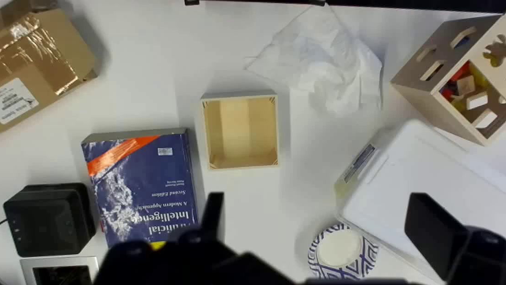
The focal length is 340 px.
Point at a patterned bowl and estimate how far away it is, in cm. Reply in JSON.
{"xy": [341, 253], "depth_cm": 73.6}
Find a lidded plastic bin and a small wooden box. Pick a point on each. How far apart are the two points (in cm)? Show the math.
Lidded plastic bin: at (432, 179), depth ≈ 56.9 cm
Small wooden box: at (242, 133), depth ≈ 65.2 cm
Difference in the image plane ≈ 33.3 cm
Depth difference = 65.2 − 56.9 = 8.3 cm
Straight-line distance = √(difference in the image plane² + depth difference²) = √(33.3² + 8.3²) = 34.3 cm
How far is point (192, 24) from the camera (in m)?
0.583
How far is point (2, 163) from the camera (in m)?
0.651
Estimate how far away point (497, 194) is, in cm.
58.3
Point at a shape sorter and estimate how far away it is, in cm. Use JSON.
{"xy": [432, 92], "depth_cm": 50.5}
